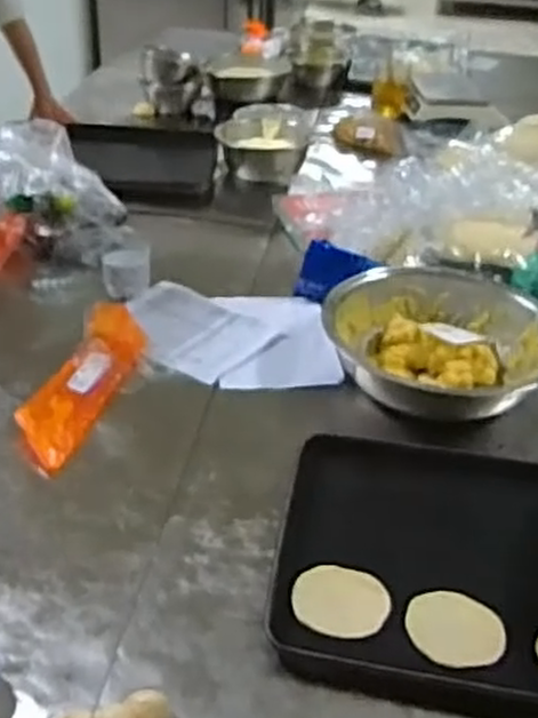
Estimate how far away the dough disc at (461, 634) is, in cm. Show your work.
Opposite edges: (405, 629), (505, 629)
Real size ≈ 11.9 cm
Size in pixels = 505 − 405 = 100 px
Focal length ≈ 850 px
Depth = focal length × real size / size in pixels = 850 × 11.9 / 100 = 101.2 cm
